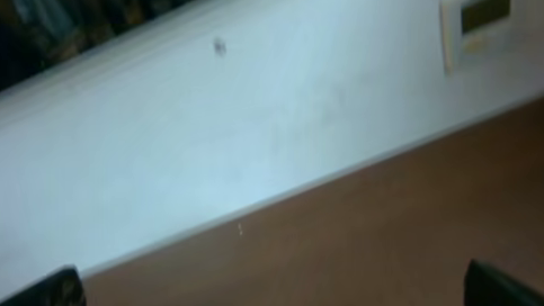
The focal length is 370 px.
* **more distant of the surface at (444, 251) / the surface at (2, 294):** the surface at (2, 294)
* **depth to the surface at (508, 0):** 592mm
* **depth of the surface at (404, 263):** 551mm
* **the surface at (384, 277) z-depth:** 545mm
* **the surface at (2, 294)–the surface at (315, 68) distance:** 809mm
